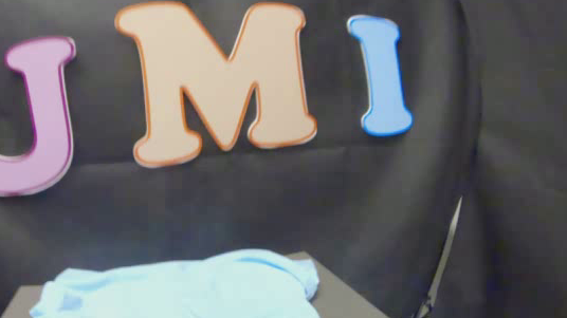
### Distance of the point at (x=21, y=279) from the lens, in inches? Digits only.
19.0

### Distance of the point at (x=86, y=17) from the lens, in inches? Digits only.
17.6

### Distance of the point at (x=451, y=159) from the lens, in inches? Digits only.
31.7

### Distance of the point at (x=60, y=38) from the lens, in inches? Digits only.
16.9

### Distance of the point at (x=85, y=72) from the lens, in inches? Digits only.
18.1

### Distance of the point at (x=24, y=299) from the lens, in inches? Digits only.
10.8

